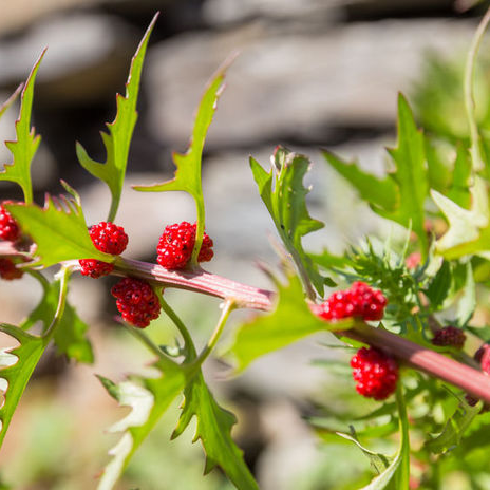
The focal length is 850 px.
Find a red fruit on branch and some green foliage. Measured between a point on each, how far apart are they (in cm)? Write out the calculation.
Red fruit on branch: pixel (182, 246), depth ≈ 18.4 cm
Green foliage: pixel (119, 132), depth ≈ 19.3 cm
Difference across the image ≈ 3.0 cm
Depth difference = 19.3 - 18.4 = 0.9 cm
Distance = sqrt(difference across the image^2 + depth difference^2) = sqrt(3.0^2 + 0.9^2) = 3.1 cm
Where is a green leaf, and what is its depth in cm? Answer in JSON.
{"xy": [194, 157], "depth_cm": 18.0}
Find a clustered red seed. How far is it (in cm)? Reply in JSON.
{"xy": [353, 304], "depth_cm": 16.1}
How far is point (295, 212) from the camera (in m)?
0.190
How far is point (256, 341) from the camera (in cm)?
14.1
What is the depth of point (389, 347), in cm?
16.3
